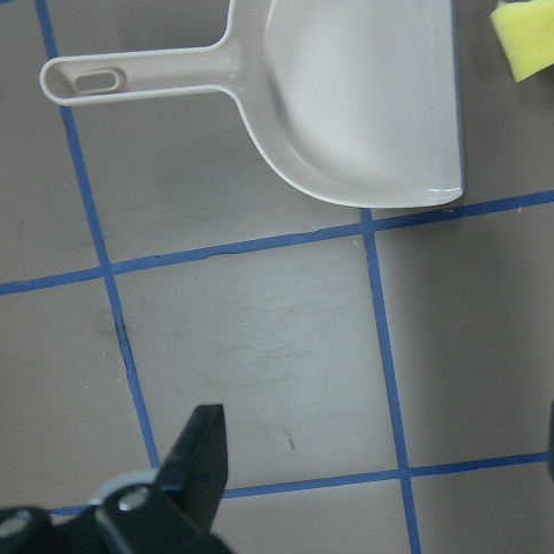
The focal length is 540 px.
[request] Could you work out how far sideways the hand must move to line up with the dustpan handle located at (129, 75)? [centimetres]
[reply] 17.6 centimetres left, approximately.
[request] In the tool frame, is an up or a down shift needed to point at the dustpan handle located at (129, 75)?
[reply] It's up.
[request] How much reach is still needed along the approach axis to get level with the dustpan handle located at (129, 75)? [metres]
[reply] About 0.260 metres along the axis.
